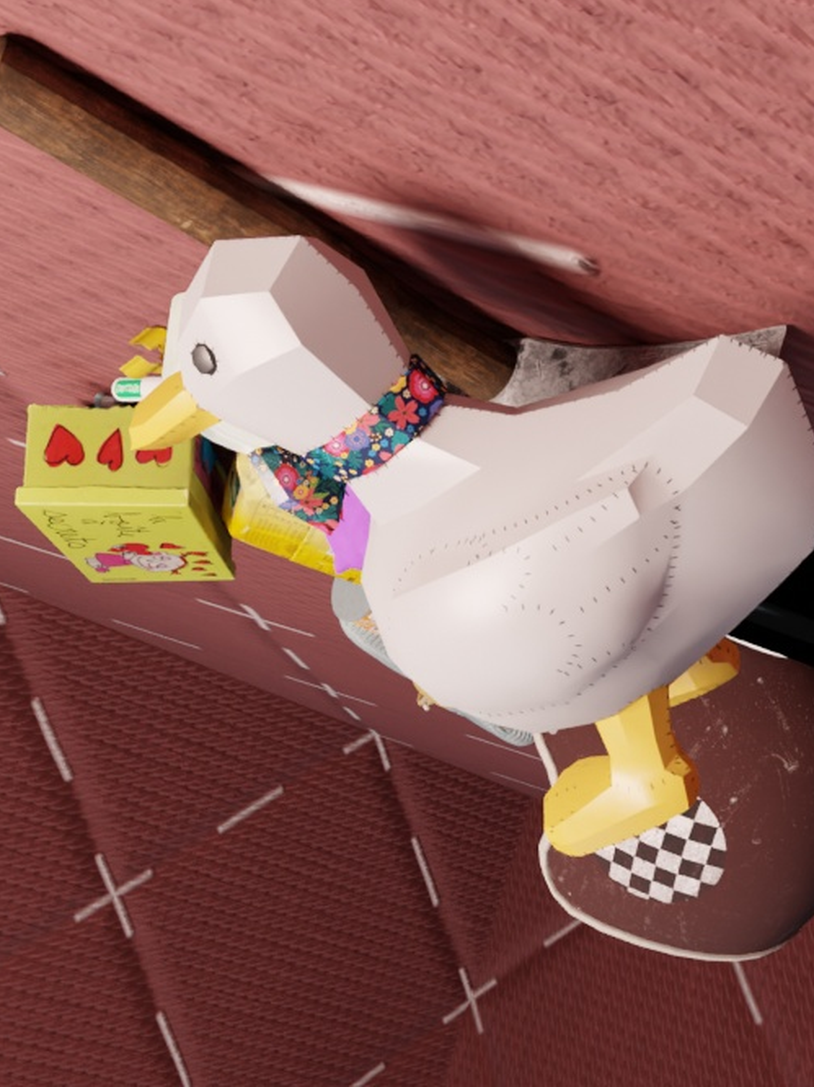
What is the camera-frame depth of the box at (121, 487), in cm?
108.9
